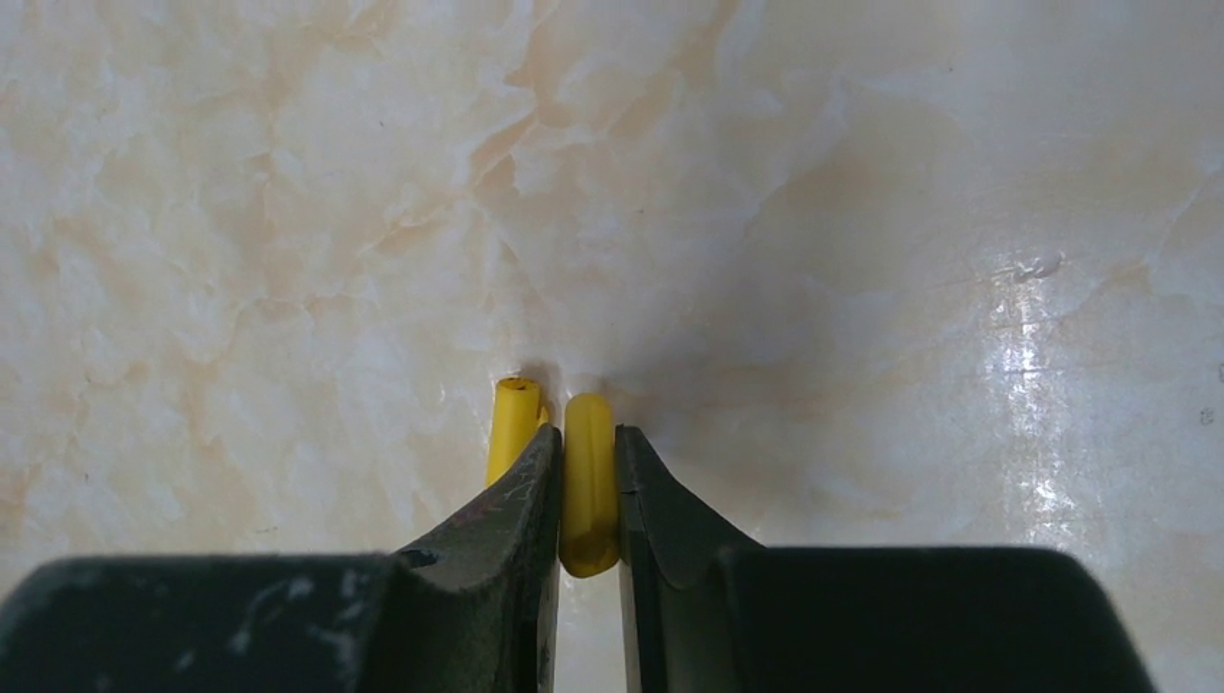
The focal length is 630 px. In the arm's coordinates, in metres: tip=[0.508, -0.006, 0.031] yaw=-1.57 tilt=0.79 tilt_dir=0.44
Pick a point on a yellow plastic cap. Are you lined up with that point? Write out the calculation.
Yellow plastic cap: pixel (588, 549)
Spot straight below the gripper: (609, 427)
Gap right in the image: about 0.015 m (as if seen from straight overhead; perspective puts the point's pixel left of the landing spot)
Gap up in the image: about -0.009 m
Image right, in the arm's axes = (cos(yaw), sin(yaw)) = (cos(-1.57), sin(-1.57)) = (0.001, -1.000)
Image up, in the arm's axes = (-sin(yaw), cos(yaw)) = (1.000, 0.001)
Move = gap right * image right + gap up * image up = 0.015 * (0.001, -1.000) + (-0.009) * (1.000, 0.001) = (-0.009, -0.015) m
Target = tip + move = (0.508, -0.006) + (-0.009, -0.015) = (0.499, -0.021) m
Length of the move = sqrt((-0.009)^2 + (-0.015)^2) = 0.017 m
Lined up (within 0.02 m)? 0.017 < 0.02, so yes
